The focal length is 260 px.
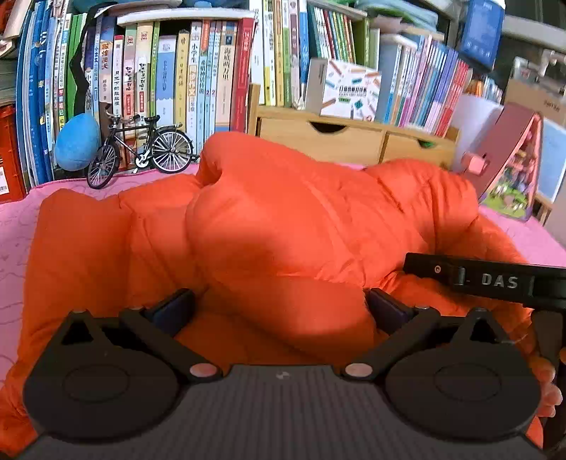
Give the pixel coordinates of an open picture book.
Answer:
(509, 166)

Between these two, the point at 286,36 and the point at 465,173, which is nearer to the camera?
the point at 286,36

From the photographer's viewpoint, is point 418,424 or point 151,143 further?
point 151,143

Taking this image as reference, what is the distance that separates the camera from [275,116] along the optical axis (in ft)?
1.20

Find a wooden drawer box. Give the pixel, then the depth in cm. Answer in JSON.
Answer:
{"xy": [354, 140], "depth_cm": 42.0}

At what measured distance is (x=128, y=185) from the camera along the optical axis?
300 mm

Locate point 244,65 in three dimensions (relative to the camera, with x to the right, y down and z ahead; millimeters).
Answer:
(-51, -223, 308)

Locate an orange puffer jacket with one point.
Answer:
[283, 219]

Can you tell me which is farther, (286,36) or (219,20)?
(286,36)

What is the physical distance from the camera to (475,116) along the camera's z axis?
446 millimetres

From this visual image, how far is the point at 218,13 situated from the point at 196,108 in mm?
149

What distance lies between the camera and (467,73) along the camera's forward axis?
0.44m

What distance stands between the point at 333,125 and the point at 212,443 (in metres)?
0.43

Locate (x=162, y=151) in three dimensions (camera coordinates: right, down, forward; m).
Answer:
(-0.168, -0.109, 0.334)

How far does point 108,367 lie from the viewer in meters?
0.05

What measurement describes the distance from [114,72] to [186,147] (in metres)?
0.17

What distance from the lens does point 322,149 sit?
407 mm

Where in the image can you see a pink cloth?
[17,230]

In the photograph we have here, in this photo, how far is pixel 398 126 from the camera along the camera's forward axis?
1.516 ft

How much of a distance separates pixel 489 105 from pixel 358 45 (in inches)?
13.13

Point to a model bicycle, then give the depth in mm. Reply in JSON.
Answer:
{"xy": [141, 150], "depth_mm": 327}

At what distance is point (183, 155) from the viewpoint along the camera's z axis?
13.94 inches

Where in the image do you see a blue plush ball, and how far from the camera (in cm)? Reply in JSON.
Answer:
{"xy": [75, 142], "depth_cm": 24.0}
